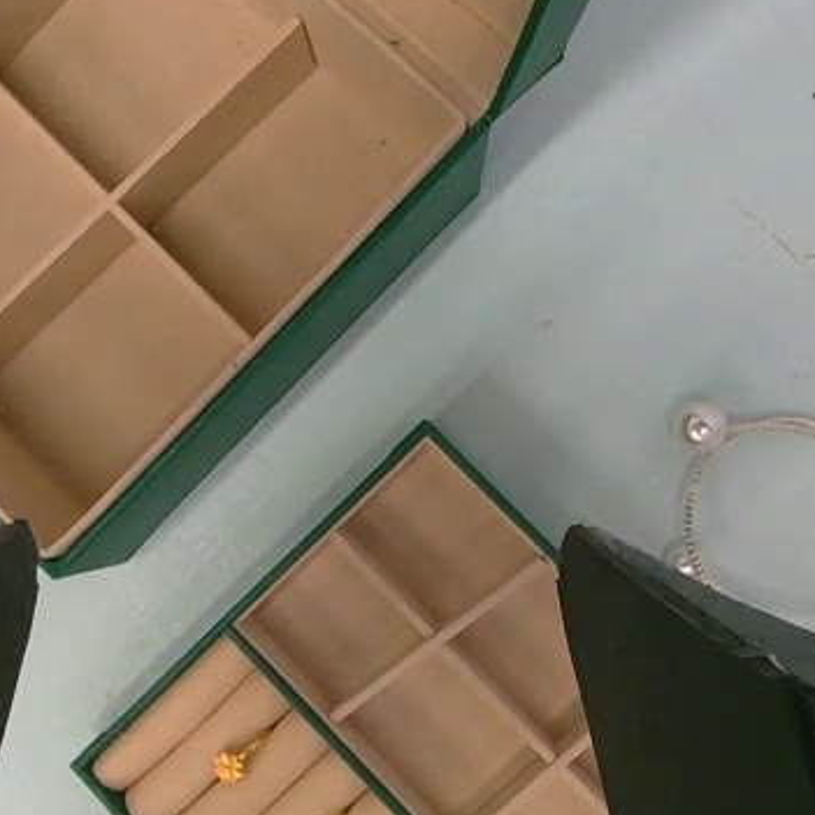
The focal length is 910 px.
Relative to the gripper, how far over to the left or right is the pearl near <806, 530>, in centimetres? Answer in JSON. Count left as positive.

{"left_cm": -15.6}

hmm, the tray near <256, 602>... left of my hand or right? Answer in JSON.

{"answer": "left"}

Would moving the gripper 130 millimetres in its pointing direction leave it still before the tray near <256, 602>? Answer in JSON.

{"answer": false}

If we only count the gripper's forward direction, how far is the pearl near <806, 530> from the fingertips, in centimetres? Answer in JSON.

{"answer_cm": 7.2}

